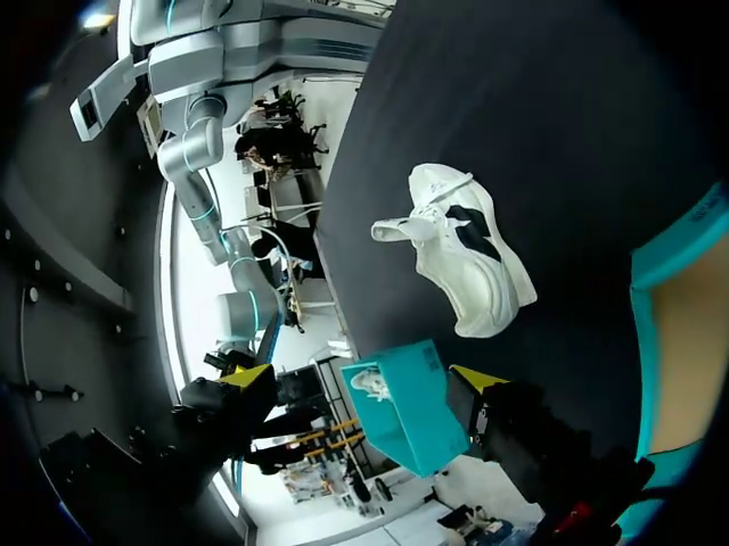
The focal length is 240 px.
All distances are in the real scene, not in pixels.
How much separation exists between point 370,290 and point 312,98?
3.809 metres

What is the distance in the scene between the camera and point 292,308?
283.6 cm

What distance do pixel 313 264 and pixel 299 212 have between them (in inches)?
58.73

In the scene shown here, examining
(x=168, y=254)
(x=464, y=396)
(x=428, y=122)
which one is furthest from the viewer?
(x=168, y=254)

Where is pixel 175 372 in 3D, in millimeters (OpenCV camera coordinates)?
(-2274, 1144, 2120)

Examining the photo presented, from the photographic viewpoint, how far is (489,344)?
1.175 feet

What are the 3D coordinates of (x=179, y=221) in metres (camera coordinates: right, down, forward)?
(-3.069, -0.972, 3.103)

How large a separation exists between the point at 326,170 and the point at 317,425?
3.274 meters

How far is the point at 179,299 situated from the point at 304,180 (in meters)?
2.988

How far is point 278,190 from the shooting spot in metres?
3.918

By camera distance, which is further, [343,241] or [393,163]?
[343,241]

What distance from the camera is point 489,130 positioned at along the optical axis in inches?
10.26

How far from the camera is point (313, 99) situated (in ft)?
9.738

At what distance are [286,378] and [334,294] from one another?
1.905 metres

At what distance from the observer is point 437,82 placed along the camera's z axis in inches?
11.81

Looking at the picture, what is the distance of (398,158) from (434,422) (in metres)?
0.572

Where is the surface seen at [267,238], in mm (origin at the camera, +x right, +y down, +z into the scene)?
(-903, -387, 2141)

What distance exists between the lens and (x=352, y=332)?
3.292ft

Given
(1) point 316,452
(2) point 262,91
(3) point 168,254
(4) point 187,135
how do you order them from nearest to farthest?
1. (4) point 187,135
2. (2) point 262,91
3. (1) point 316,452
4. (3) point 168,254

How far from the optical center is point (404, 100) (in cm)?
38.9

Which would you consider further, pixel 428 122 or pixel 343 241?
pixel 343 241

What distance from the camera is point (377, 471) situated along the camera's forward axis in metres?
2.668

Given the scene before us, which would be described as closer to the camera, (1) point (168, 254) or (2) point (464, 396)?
(2) point (464, 396)
